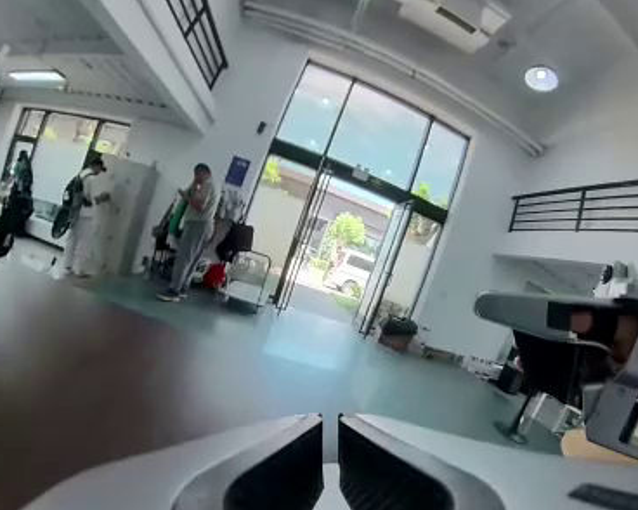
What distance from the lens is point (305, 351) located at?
2.89 meters

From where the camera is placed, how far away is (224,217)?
386.0 cm

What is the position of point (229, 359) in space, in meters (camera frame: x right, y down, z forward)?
(-0.805, 0.919, 2.159)

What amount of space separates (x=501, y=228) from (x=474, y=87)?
2919 mm

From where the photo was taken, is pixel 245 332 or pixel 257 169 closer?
pixel 245 332

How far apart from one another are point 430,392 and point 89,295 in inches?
161.75

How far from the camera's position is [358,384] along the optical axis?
8.101ft

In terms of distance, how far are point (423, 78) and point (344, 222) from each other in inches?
122.94

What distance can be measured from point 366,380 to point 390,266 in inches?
81.10

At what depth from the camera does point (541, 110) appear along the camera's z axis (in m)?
4.34

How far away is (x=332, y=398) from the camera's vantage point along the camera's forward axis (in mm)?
2055

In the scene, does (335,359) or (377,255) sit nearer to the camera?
(335,359)

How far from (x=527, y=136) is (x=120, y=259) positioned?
7.81m

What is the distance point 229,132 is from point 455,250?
14.869ft

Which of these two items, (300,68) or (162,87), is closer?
(162,87)

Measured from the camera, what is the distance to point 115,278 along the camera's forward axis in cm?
314.4

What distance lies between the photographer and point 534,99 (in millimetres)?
4228

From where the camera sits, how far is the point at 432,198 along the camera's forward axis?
4896 mm

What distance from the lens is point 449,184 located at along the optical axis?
493.0 cm

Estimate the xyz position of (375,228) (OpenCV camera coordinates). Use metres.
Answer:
(1.054, -0.518, 4.884)

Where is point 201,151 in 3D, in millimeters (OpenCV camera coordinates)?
(-1940, -1744, 4129)
